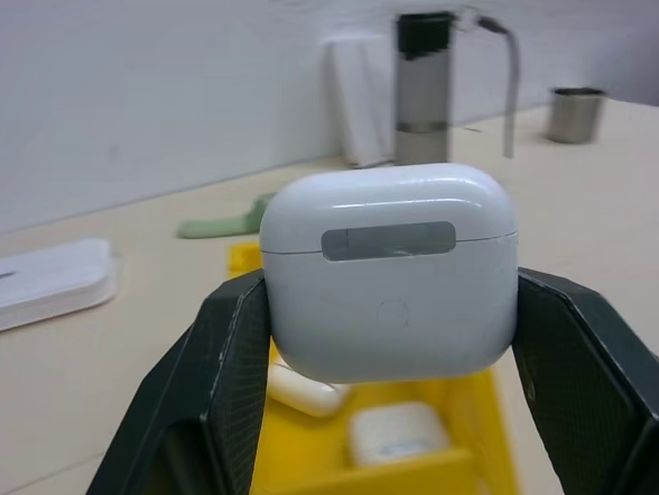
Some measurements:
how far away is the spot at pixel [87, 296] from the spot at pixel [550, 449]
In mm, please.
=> 434 mm
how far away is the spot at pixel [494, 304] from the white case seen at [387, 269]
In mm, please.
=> 22 mm
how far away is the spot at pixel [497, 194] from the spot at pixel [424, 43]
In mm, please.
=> 530 mm
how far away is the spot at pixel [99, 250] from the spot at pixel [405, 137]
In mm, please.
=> 416 mm
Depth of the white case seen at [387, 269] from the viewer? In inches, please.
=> 3.4 in
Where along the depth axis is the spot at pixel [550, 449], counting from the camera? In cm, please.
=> 7.6 cm
